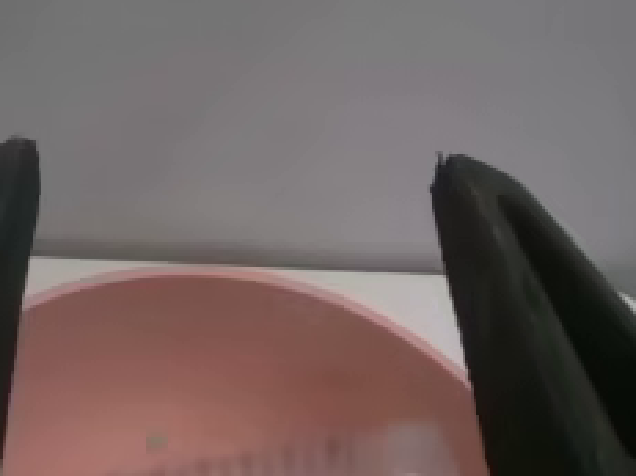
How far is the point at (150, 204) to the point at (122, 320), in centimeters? 8.2
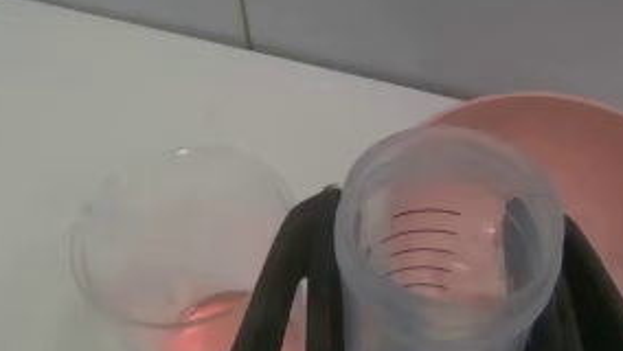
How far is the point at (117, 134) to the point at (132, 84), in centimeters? 4.5
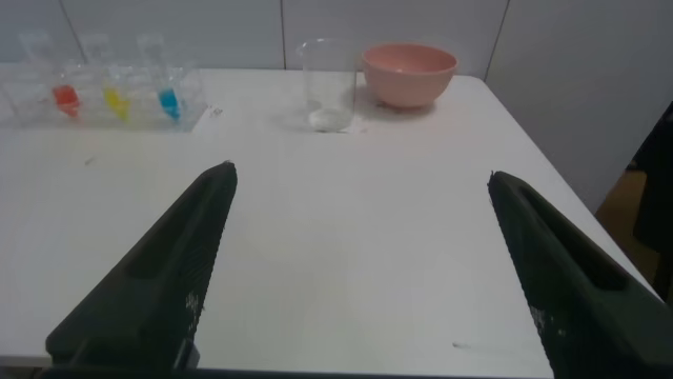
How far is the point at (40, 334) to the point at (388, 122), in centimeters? 44.8
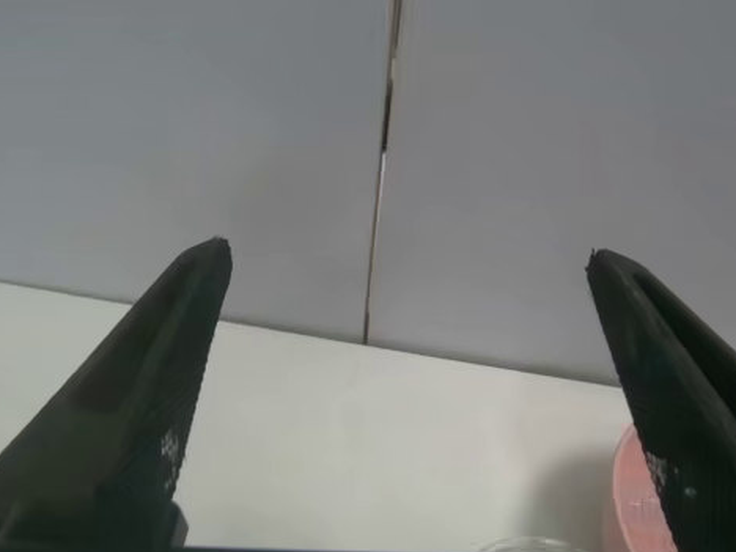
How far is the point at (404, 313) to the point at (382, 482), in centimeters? 12.0
